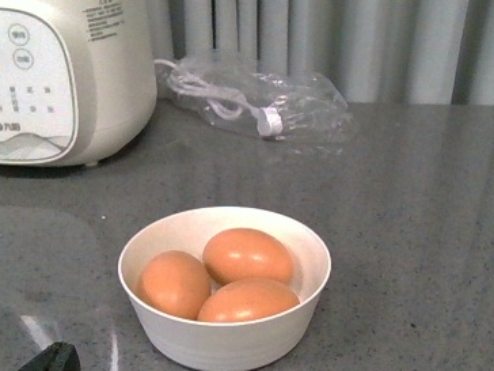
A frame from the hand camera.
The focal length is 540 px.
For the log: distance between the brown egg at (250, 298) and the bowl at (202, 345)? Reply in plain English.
In the real scene, the brown egg at (250, 298) and the bowl at (202, 345) are separated by 3.4 centimetres, point to point.
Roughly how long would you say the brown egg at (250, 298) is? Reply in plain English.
End to end, the brown egg at (250, 298) spans about 5.0 centimetres.
